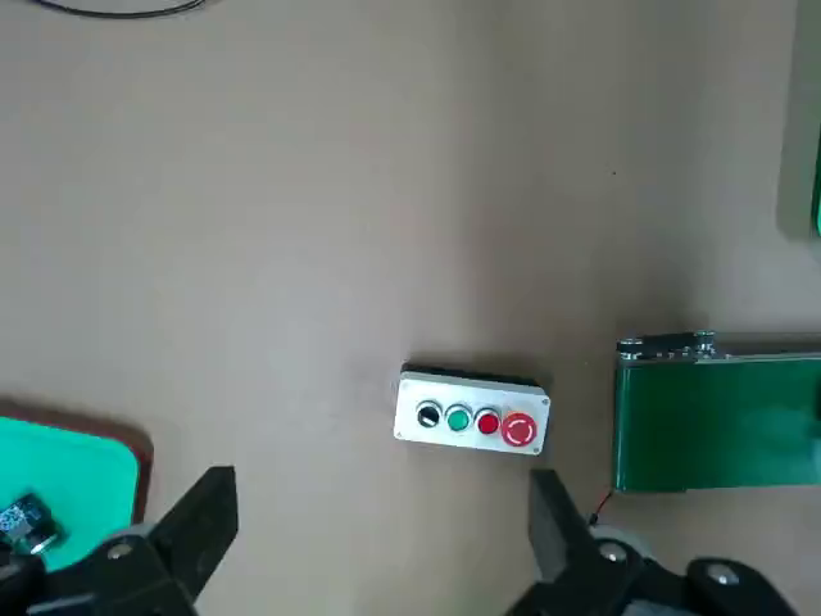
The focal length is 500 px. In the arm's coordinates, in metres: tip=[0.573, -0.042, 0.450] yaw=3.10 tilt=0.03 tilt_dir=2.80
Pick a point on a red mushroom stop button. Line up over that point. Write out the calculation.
Red mushroom stop button: pixel (517, 426)
Where the gripper would land: (401, 306)
Gap right in the image ≈ 0.125 m
Gap up in the image ≈ -0.123 m
Image right, in the arm's axes = (cos(yaw), sin(yaw)) = (cos(3.10), sin(3.10)) = (-0.999, 0.042)
Image up, in the arm's axes = (-sin(yaw), cos(yaw)) = (-0.042, -0.999)
Move = gap right × image right + gap up × image up = 0.125 × (-0.999, 0.042) + (-0.123) × (-0.042, -0.999) = (-0.120, 0.128) m
Goal = tip + move = (0.573, -0.042) + (-0.120, 0.128) = (0.453, 0.086) m
Length of the move = √((-0.120)² + 0.128²) = 0.175 m
Lined up already (within 0.02 m)? 0.175 ≥ 0.02, so no
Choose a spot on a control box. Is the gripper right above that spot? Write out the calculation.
Control box: pixel (445, 407)
Where the gripper would land: (401, 306)
Gap right in the image ≈ 0.048 m
Gap up in the image ≈ -0.105 m
Image right, in the arm's axes = (cos(yaw), sin(yaw)) = (cos(3.10), sin(3.10)) = (-0.999, 0.042)
Image up, in the arm's axes = (-sin(yaw), cos(yaw)) = (-0.042, -0.999)
Move = gap right × image right + gap up × image up = 0.048 × (-0.999, 0.042) + (-0.105) × (-0.042, -0.999) = (-0.044, 0.107) m
Goal = tip + move = (0.573, -0.042) + (-0.044, 0.107) = (0.529, 0.065) m
Length of the move = √((-0.044)² + 0.107²) = 0.116 m
Lined up (within 0.02 m)? 0.116 ≥ 0.02, so no
